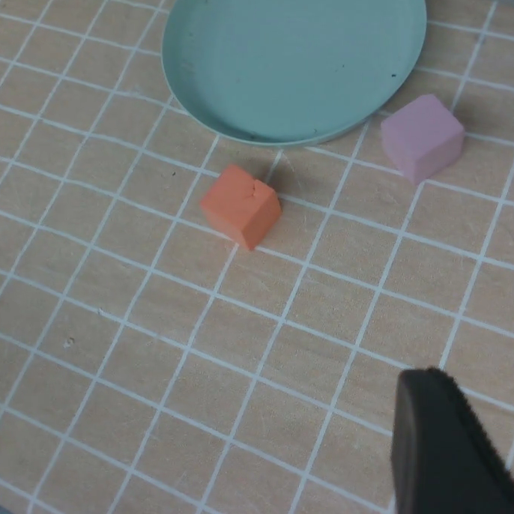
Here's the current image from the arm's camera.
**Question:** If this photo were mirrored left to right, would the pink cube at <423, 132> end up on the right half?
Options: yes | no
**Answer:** no

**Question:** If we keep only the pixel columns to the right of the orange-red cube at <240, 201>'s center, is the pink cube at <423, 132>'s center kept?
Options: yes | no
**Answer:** yes

